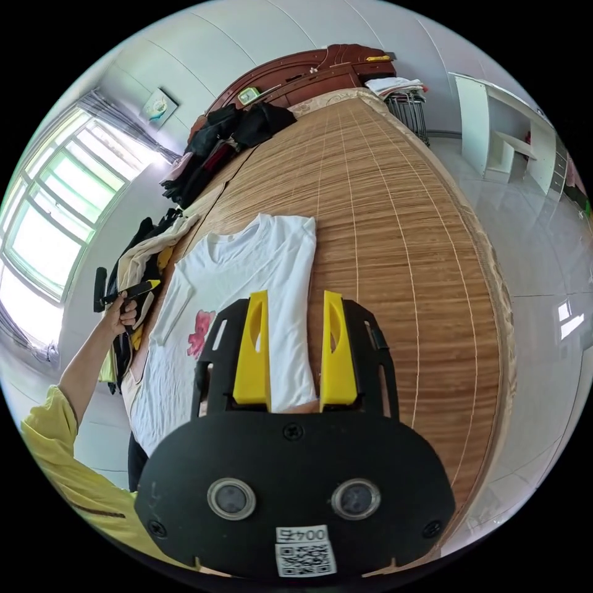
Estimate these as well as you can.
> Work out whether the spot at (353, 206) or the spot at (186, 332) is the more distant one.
the spot at (186, 332)
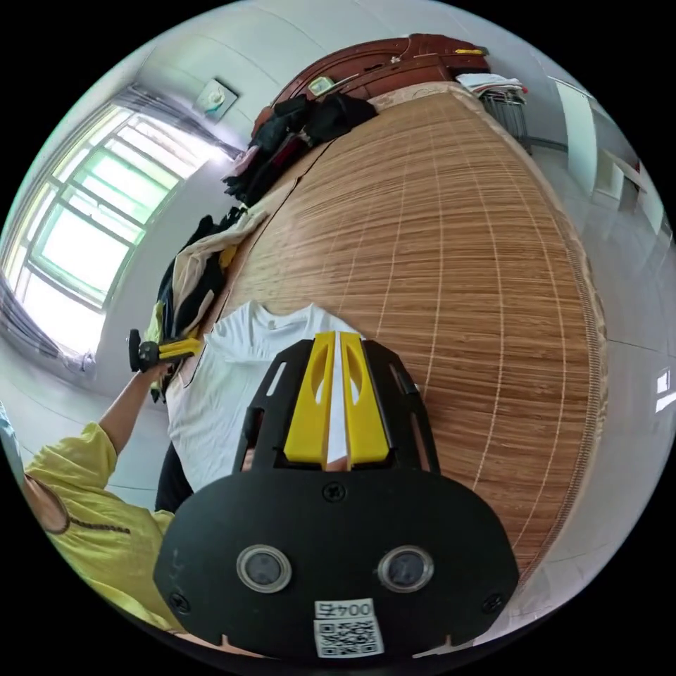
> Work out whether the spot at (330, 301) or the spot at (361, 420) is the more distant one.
the spot at (330, 301)
